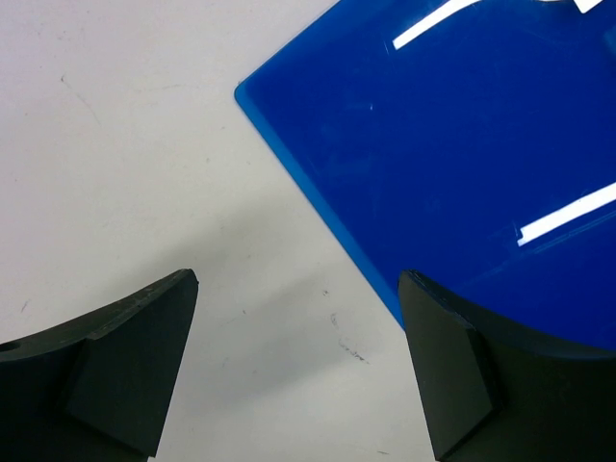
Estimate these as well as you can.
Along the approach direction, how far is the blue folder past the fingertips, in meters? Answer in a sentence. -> Depth-wise, along the approach, the blue folder lies in front of the fingers by 0.112 m.
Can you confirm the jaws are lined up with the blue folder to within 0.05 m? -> No.
